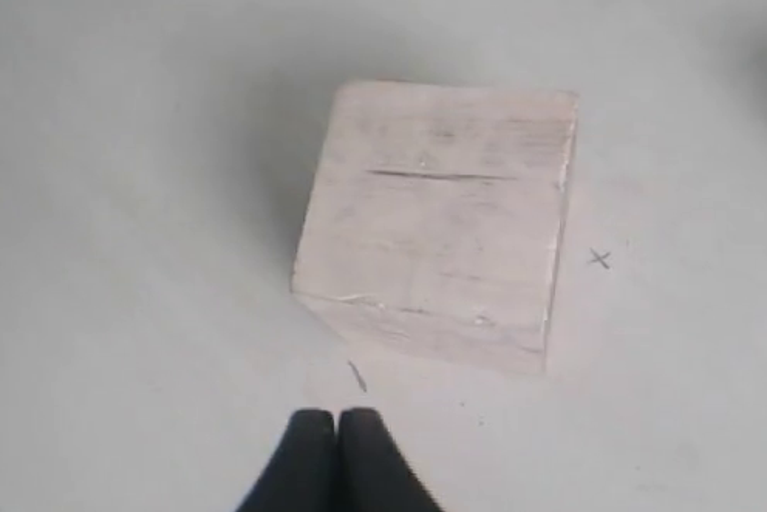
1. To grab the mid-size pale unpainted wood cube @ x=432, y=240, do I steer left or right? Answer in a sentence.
Aligning the TCP with the mid-size pale unpainted wood cube @ x=432, y=240 requires a shift to the right.
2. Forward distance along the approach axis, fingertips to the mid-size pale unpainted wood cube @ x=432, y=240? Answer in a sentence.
The remaining forward travel before the fingers are even with the mid-size pale unpainted wood cube @ x=432, y=240 is 11.7 cm.
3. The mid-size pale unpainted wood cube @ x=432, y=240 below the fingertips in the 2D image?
No.
